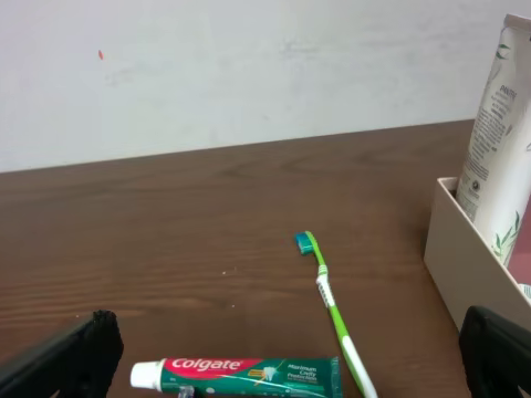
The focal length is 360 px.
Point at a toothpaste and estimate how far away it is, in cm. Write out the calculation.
Position in the image: (274, 377)
Edges: (131, 377), (339, 377)
Apparent size = 339 − 131 = 208 px
Physical size ≈ 14.8 cm
Depth = focal length × physical size / apparent size = 360 × 14.8 / 208 = 25.6 cm
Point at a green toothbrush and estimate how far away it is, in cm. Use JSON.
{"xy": [306, 242], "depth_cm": 37.5}
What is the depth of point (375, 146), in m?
0.57
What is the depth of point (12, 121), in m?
0.56
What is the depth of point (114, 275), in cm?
36.9
